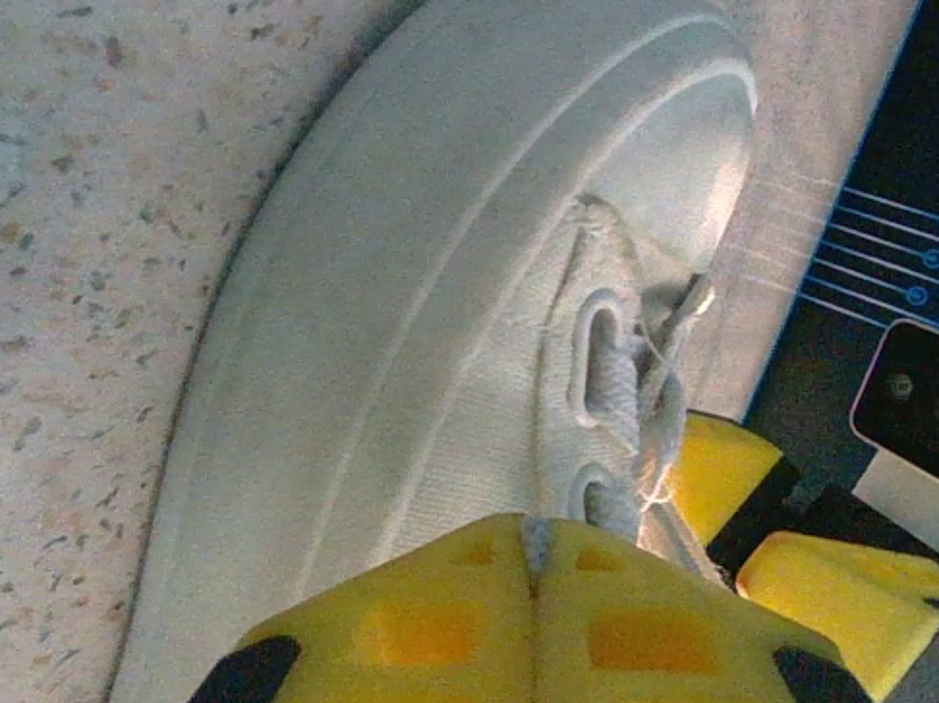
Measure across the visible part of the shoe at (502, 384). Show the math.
Physical span ≈ 9.1 cm
Opposite edges: (213, 312), (680, 429)
Apparent span = √((680 - 213)² + (429 - 312)²) = 481 px
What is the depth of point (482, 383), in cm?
11.3
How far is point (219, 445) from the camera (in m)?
0.118
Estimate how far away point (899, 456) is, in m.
0.232
